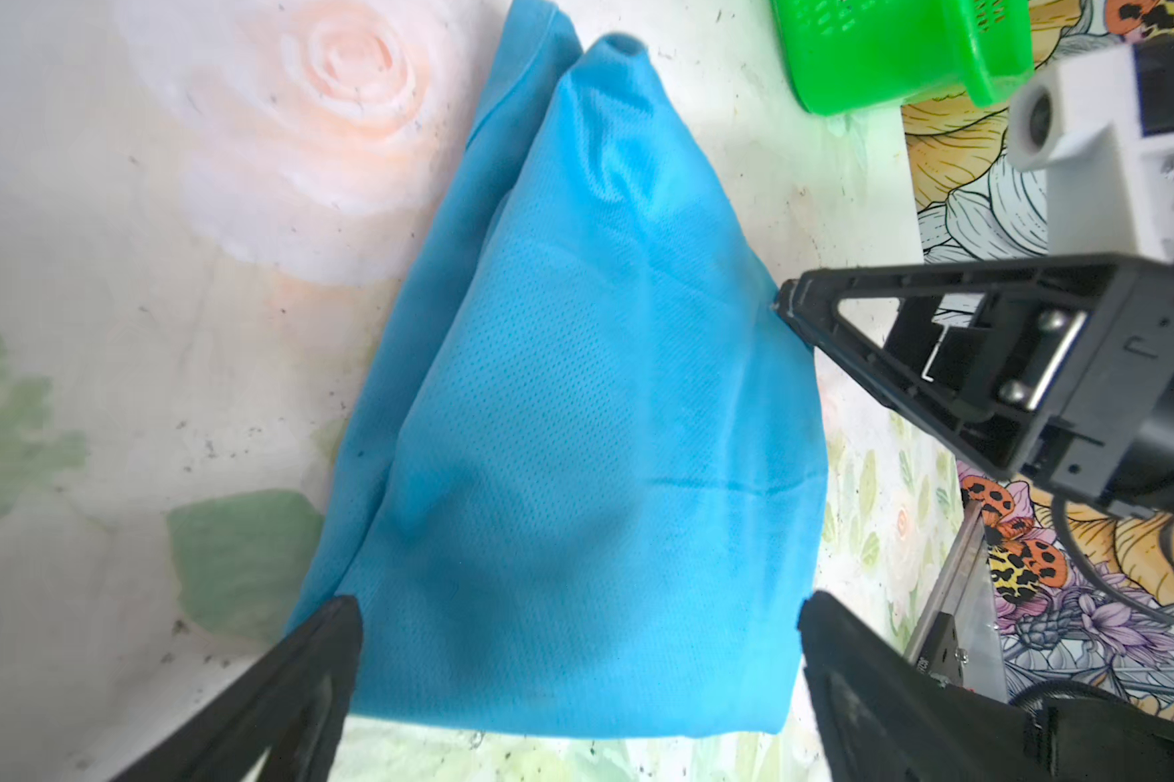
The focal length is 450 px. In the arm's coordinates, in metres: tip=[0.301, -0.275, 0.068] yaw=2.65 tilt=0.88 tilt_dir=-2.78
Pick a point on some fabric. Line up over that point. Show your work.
Fabric: at (583, 396)
Where the gripper would land: (463, 568)
Offset right in the picture ≈ 0.018 m
Offset up in the picture ≈ 0.047 m
Picture right, in the arm's axes = (cos(yaw), sin(yaw)) = (cos(2.65), sin(2.65)) = (-0.882, 0.472)
Picture up, in the arm's axes = (-sin(yaw), cos(yaw)) = (-0.472, -0.882)
Move = offset right * picture right + offset up * picture up = 0.018 * (-0.882, 0.472) + 0.047 * (-0.472, -0.882) = (-0.038, -0.033) m
New position = tip + move = (0.301, -0.275) + (-0.038, -0.033) = (0.263, -0.308) m
Distance to move = sqrt((-0.038)^2 + (-0.033)^2) = 0.050 m
Already lined up (within 0.02 m)? 0.050 >= 0.02, so no
